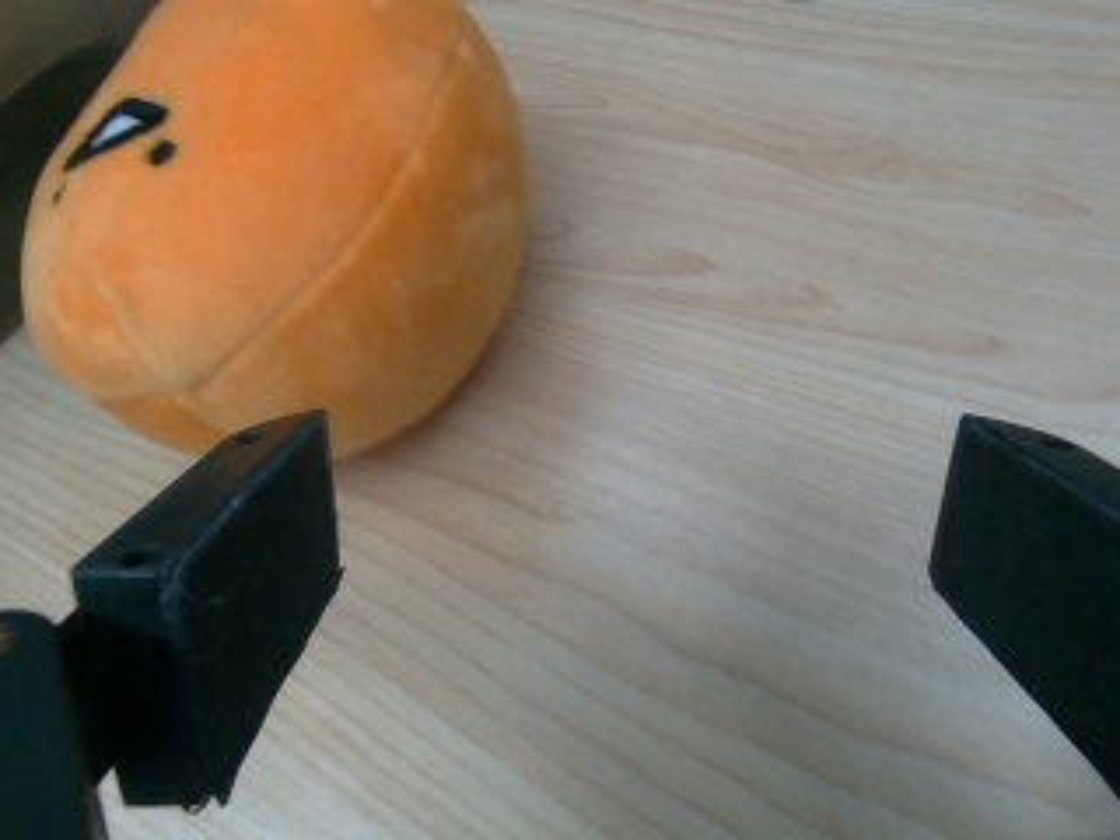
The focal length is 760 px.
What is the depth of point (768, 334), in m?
0.221
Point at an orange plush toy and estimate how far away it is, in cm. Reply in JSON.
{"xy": [274, 239], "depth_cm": 14.8}
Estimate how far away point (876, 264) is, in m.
0.228
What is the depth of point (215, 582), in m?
0.070
